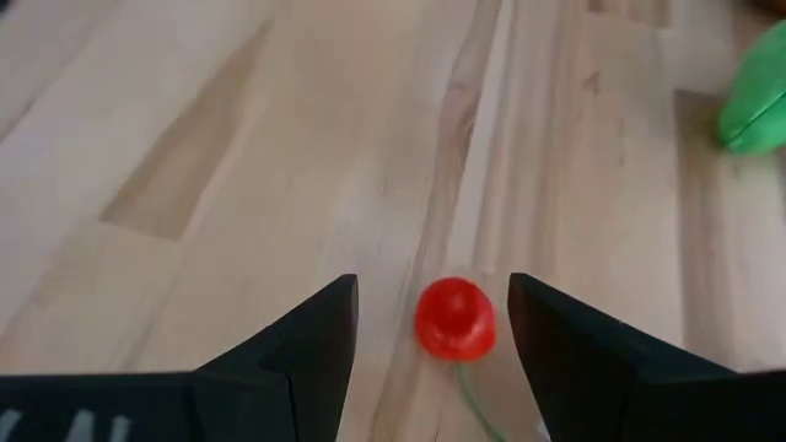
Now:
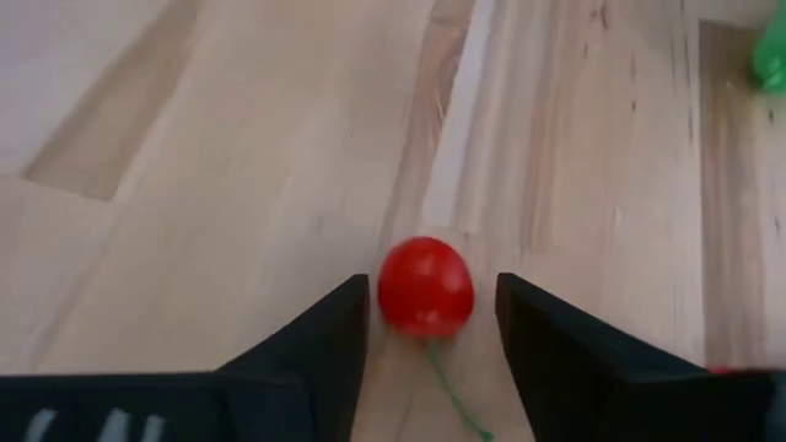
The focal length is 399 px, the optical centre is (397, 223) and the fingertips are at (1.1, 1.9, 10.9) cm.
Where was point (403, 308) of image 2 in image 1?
[437, 337]
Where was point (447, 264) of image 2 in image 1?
[472, 301]
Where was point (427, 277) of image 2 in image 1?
[456, 311]
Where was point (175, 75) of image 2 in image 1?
[230, 131]
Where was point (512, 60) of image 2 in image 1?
[519, 121]
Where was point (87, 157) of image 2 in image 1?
[156, 202]
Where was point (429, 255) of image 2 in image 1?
[461, 296]
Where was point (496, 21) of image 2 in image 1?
[505, 87]
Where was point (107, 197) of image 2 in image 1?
[174, 237]
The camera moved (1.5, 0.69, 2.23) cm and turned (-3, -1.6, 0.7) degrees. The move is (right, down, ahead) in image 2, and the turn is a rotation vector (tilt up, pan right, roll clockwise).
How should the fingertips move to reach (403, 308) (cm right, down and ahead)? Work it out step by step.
In image 1: (437, 337)
Lens distortion: small
Corrected for the turn = (437, 337) rotated by (3, 1.6, -0.7) degrees = (449, 314)
Shift in x = 449 - 403 = 46 px
Pixels from centre = 449 - 397 = 52 px
Depth = (focal length * move right - pixels from centre * move ahead) / shift = (399 * 1.5 - 52 * 2.23) / 46 = (598.5 - 115.96) / 46 = 482.54 / 46 = 10.5 cm
Right of the camera = (x - centre x) * depth / focal length = (403 - 397) * 10.5 / 399 = 0.2 cm
Down from the camera = (y - centre y) * depth / focal length = (308 - 223) * 10.5 / 399 = 2.2 cm
Offset = (right, down, depth) - fingertips = (0.2, 2.2, 10.5) - (1.1, 1.9, 10.9) = (-0.9, 0.3, -0.4) cm
Would closing now pinch that exact spot? yes
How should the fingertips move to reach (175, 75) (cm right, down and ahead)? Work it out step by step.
In image 1: (230, 131)
Lens distortion: small
Corrected for the turn = (230, 131) rotated by (3, 1.6, -0.7) degrees = (240, 112)
Shift in x = 240 - 175 = 65 px
Pixels from centre = 240 - 397 = -157 px
Depth = (focal length * move right - pixels from centre * move ahead) / shift = (399 * 1.5 - (-157) * 2.23) / 65 = (598.5 - (-350.11)) / 65 = 948.61 / 65 = 14.6 cm
Right of the camera = (x - centre x) * depth / focal length = (175 - 397) * 14.6 / 399 = -8.1 cm
Down from the camera = (y - centre y) * depth / focal length = (75 - 223) * 14.6 / 399 = -5.4 cm
Offset = (right, down, depth) - fingertips = (-8.1, -5.4, 14.6) - (1.1, 1.9, 10.9) = (-9.2, -7.3, 3.7) cm
Would closing now pinch that exact spot? no
